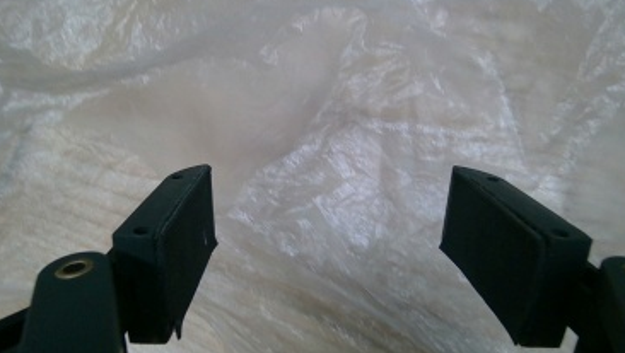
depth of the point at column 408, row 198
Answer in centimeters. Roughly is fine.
14 centimetres

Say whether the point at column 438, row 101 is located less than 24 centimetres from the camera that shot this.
yes

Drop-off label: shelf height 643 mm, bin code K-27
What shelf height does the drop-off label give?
643 mm

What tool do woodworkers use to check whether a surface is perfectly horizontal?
A spirit level

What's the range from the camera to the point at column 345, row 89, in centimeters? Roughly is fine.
16 centimetres

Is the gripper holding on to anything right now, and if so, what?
Nothing between its fingers

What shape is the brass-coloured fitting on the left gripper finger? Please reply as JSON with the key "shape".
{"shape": "round"}

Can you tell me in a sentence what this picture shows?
Two dark gripper fingers reach in from the lower left and lower right over a wrinkled, shiny, translucent sheet that looks like plastic, covering a pale brownish surface.

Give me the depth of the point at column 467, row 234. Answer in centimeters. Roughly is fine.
9 centimetres

